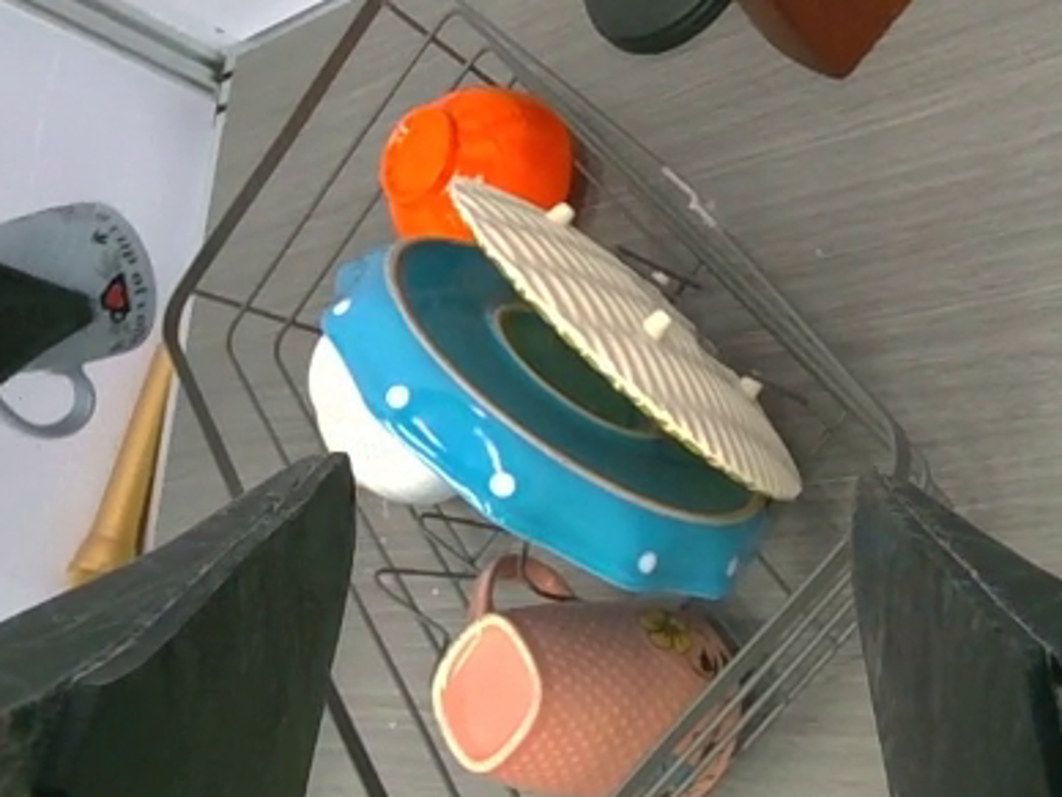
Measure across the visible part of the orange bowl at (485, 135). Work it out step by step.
Real size ≈ 10.0 cm
Edge pixels: (385, 196), (566, 124)
Size in the image = √((566 − 385)² + (196 − 124)²) = 195 px
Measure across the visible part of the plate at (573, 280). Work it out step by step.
Real size ≈ 16.4 cm
Edge pixels: (471, 178), (795, 493)
Size in the image = √((795 − 471)² + (493 − 178)²) = 452 px
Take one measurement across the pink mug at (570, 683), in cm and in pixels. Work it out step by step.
Real size ≈ 8.4 cm
Edge pixels: (457, 640), (672, 723)
Size in the image = √((672 − 457)² + (723 − 640)²) = 230 px
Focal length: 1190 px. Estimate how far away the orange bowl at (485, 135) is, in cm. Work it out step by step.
Depth = focal length × real size ÷ size in the image = 1190 × 10.0 ÷ 195 = 61.0 cm
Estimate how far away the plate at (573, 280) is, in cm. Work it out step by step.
Depth = focal length × real size ÷ size in the image = 1190 × 16.4 ÷ 452 = 43.2 cm
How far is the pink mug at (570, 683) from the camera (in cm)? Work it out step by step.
Depth = focal length × real size ÷ size in the image = 1190 × 8.4 ÷ 230 = 43.5 cm
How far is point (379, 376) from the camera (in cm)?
39.1
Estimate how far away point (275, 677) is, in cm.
11.9
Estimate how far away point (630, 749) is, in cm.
42.5
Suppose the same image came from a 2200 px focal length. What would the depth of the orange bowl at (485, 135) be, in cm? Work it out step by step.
Depth = focal length × real size ÷ size in the image = 2200 × 10.0 ÷ 195 = 112.8 cm
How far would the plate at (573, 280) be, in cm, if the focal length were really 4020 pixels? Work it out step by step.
Depth = focal length × real size ÷ size in the image = 4020 × 16.4 ÷ 452 = 145.9 cm
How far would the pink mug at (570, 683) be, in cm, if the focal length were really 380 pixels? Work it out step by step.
Depth = focal length × real size ÷ size in the image = 380 × 8.4 ÷ 230 = 13.9 cm
